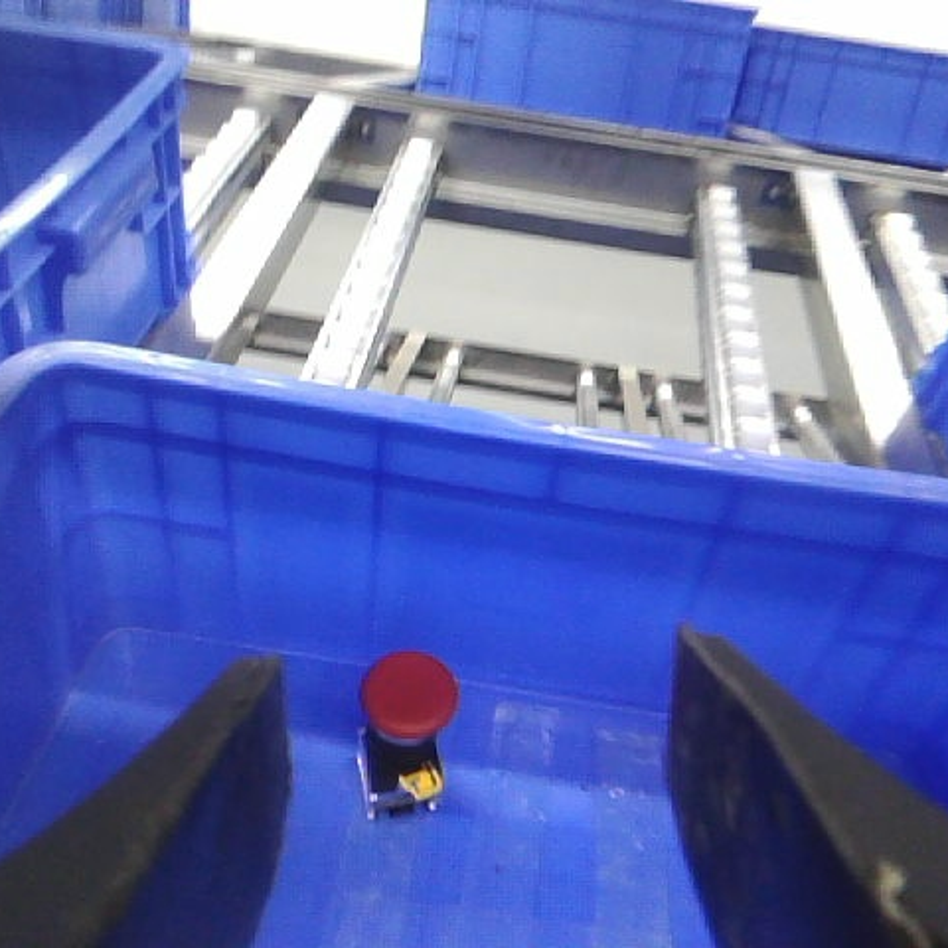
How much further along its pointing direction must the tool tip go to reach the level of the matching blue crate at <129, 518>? 28.6 cm
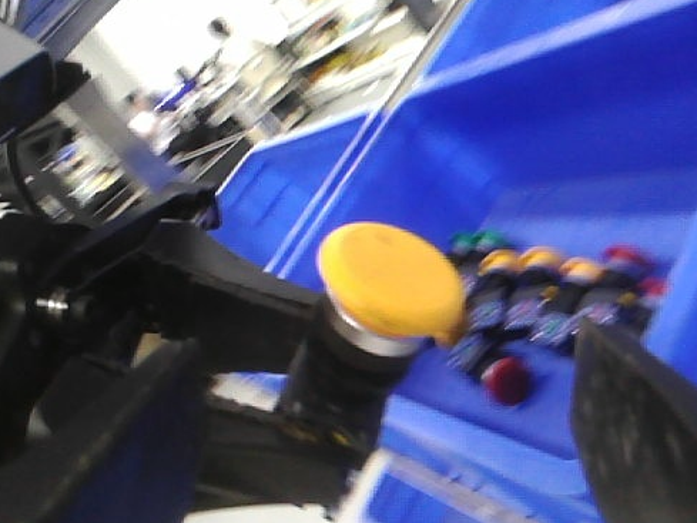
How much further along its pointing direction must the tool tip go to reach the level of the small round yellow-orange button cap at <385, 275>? 4.4 cm
